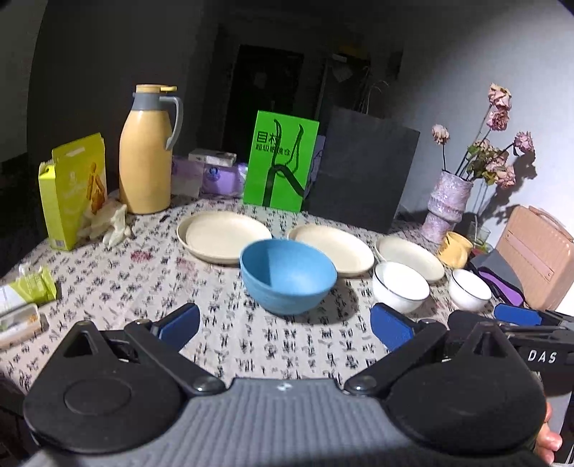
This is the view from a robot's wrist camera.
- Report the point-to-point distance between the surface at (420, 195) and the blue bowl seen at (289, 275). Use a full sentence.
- In the real scene, the surface at (420, 195) and the blue bowl seen at (289, 275) are separated by 4.8 feet, point to point.
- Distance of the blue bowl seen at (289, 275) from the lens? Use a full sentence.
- In camera coordinates, the blue bowl seen at (289, 275) has a depth of 1.6 feet.
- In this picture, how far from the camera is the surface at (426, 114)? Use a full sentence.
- From where the picture was taken, the surface at (426, 114) is about 5.2 feet away.
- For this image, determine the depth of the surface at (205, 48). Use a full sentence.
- The surface at (205, 48) appears at a camera distance of 8.3 feet.
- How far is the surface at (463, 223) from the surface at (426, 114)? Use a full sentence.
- Measured point to point, the surface at (463, 223) and the surface at (426, 114) are 3.1 feet apart.
